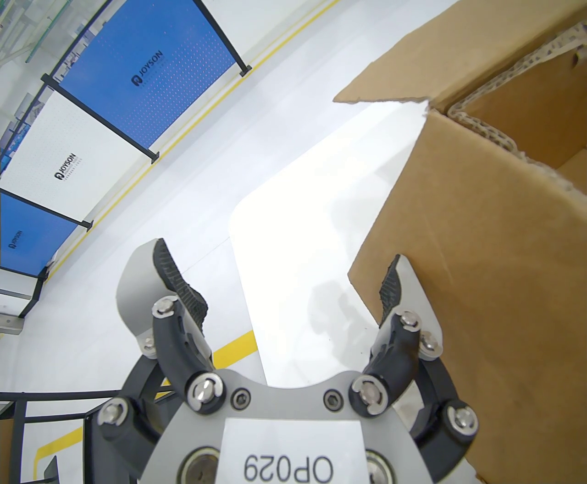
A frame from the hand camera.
the camera and the surface at column 70, row 203 less than 6 m apart? Yes or no?

Yes.

the camera and the surface at column 85, row 79 less than 4 m apart? Yes or no?

Yes.

the camera and the surface at column 104, row 319 less than 2.9 m apart? Yes or no?

Yes.

the camera and the surface at column 348, row 142 less than 0.66 m apart? Yes or no?

Yes.

the camera and the surface at column 332, row 104 less than 1 m apart? Yes or no?

No.

the camera and the surface at column 159, row 101 less than 0.9 m apart? Yes or no?

No.

